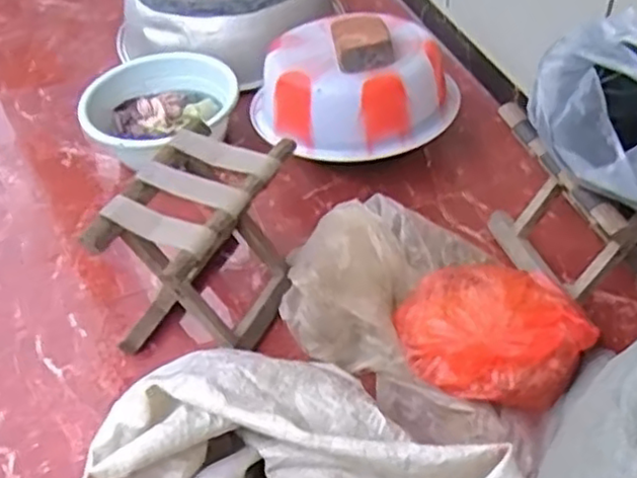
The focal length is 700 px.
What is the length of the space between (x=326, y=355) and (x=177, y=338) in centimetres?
26.5

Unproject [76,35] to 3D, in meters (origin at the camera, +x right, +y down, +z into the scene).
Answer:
(-0.681, -0.572, 2.000)

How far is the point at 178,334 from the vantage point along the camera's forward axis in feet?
4.029

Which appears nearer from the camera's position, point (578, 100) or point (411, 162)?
point (578, 100)

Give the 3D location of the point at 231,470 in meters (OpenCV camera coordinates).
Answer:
(-0.114, 0.304, 0.931)

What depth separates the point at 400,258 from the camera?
1180 millimetres

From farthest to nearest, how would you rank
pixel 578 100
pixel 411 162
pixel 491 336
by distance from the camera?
pixel 411 162, pixel 491 336, pixel 578 100

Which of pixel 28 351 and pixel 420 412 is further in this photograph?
pixel 28 351

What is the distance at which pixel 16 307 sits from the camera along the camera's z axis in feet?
4.274

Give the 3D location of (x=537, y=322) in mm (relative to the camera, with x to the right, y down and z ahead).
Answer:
(331, 126, 1058)

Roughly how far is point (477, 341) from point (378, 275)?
19.8 centimetres

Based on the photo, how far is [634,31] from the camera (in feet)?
3.102

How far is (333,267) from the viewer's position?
3.845ft

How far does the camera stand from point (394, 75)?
4.277ft

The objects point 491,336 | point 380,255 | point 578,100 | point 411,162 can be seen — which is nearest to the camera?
point 578,100

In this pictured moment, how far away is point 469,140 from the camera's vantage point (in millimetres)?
1584

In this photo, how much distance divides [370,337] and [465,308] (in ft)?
0.530

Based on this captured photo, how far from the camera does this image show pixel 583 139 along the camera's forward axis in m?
0.952

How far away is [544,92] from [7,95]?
52.74 inches

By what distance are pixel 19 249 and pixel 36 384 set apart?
1.108ft

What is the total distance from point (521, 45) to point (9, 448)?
163.9 cm

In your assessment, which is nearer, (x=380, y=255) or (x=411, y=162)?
(x=380, y=255)

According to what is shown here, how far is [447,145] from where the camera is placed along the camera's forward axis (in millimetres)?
1565
